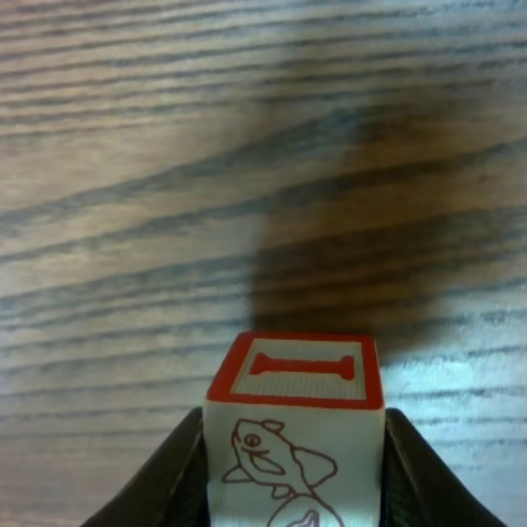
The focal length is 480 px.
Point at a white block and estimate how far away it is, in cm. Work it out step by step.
Position in the image: (294, 404)
Endpoints: (204, 429), (382, 429)
Size in pixels = 382 - 204 = 178 px
Physical size: about 3.0 cm
Distance = focal length * physical size / size in pixels = 480 * 3.0 / 178 = 8.1 cm
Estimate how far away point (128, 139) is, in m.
0.103
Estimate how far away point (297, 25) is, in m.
0.088
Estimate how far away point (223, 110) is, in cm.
9.7
